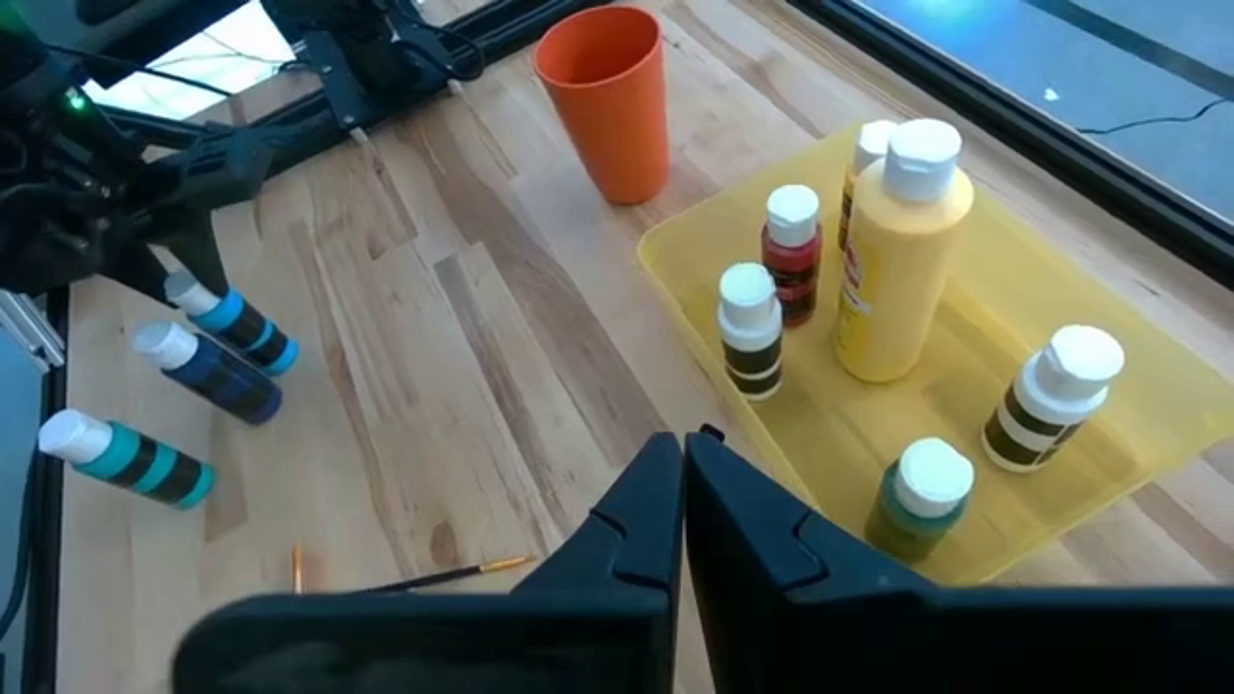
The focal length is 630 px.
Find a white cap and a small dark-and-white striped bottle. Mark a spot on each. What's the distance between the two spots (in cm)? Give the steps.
White cap: at (922, 151), depth ≈ 24.7 cm
Small dark-and-white striped bottle: at (752, 315), depth ≈ 31.0 cm
Difference in the image plane ≈ 8.3 cm
Depth difference = 31.0 - 24.7 = 6.3 cm
Total distance = sqrt(difference in the image plane^2 + depth difference^2) = sqrt(8.3^2 + 6.3^2) = 10.4 cm
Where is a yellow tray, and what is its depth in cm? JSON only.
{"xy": [837, 425], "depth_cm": 36.6}
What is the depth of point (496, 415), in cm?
41.7
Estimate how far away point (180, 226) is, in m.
0.354
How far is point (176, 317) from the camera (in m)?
0.534
